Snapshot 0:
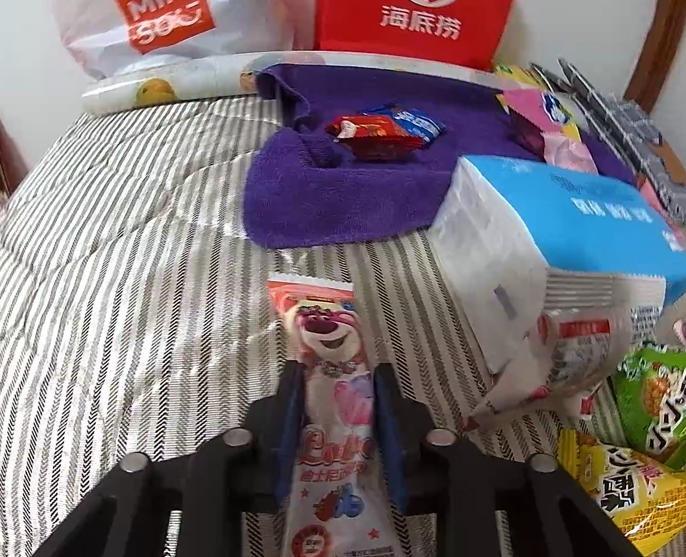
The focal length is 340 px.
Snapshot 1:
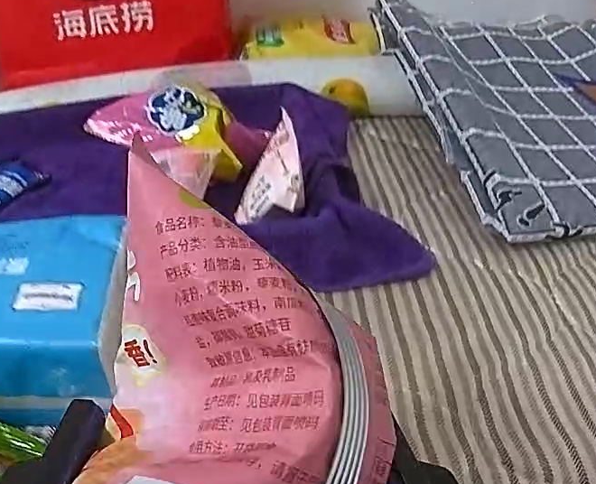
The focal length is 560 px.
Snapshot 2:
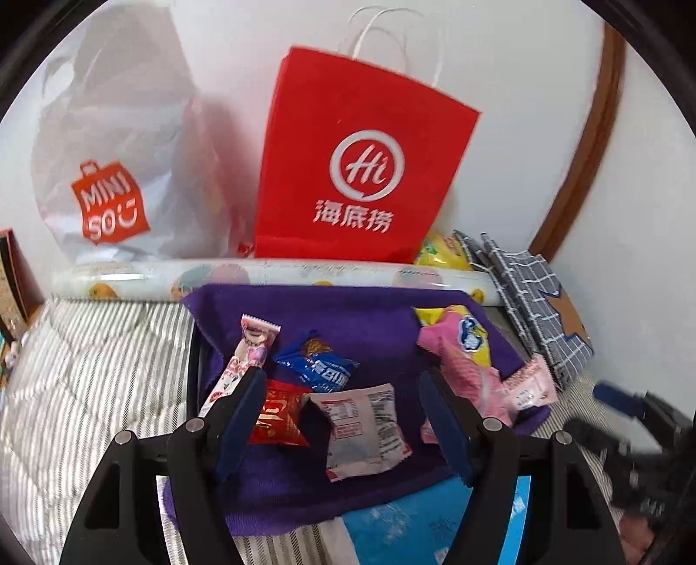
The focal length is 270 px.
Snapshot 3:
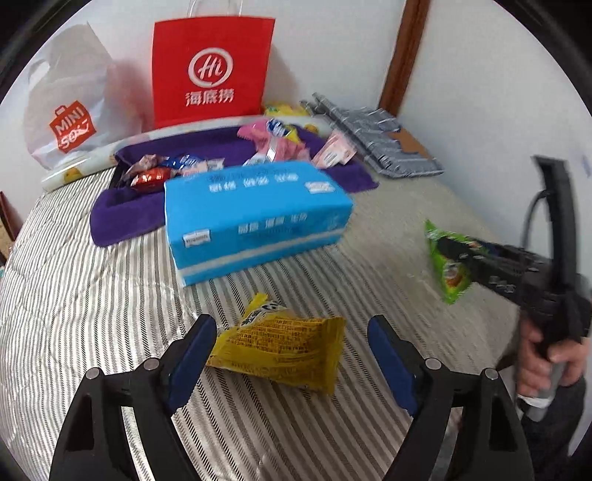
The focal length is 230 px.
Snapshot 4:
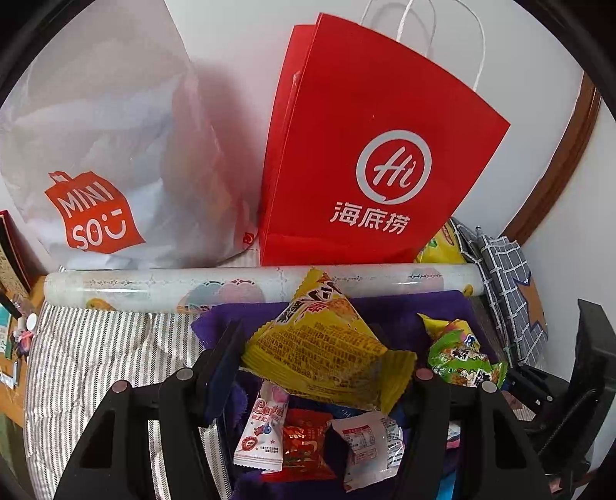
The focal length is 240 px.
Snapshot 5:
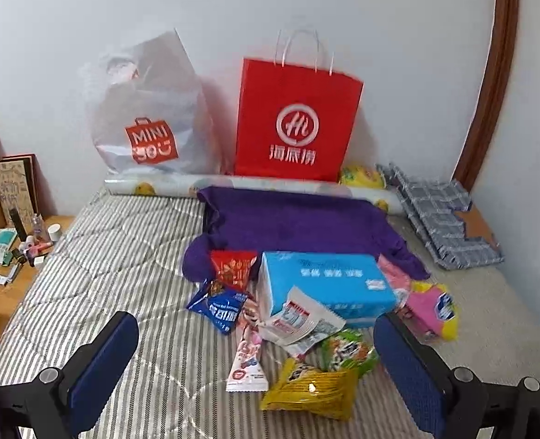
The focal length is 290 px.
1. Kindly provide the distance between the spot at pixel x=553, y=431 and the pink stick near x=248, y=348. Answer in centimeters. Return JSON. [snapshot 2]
{"estimate_cm": 36.2}
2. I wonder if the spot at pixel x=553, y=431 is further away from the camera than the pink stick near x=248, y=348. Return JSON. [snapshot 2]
{"estimate": true}
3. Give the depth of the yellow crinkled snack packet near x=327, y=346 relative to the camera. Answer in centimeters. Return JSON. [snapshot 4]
{"estimate_cm": 8.9}
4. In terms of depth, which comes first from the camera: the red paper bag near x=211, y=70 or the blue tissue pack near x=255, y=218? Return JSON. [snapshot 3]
{"estimate": "blue tissue pack"}
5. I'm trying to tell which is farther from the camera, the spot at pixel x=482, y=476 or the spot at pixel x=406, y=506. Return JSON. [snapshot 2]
{"estimate": "spot at pixel x=406, y=506"}
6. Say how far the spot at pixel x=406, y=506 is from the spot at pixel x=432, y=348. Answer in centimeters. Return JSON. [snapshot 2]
{"estimate_cm": 14.1}
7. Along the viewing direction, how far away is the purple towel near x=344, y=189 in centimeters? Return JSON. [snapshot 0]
{"estimate_cm": 15.3}
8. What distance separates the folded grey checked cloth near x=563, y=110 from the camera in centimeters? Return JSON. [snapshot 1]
{"estimate_cm": 41.5}
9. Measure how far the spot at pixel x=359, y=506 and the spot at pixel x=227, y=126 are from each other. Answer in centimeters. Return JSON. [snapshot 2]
{"estimate_cm": 40.9}
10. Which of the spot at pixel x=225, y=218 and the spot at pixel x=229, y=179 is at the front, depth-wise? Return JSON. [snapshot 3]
{"estimate": "spot at pixel x=225, y=218"}
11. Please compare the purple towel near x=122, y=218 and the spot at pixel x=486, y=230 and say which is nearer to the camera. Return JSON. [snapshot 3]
{"estimate": "purple towel near x=122, y=218"}
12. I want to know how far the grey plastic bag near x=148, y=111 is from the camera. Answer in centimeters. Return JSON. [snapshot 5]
{"estimate_cm": 44.4}
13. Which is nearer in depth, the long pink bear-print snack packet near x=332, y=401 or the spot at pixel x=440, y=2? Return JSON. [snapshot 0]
{"estimate": "long pink bear-print snack packet near x=332, y=401"}
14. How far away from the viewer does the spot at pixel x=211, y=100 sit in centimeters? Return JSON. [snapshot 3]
{"estimate_cm": 34.6}
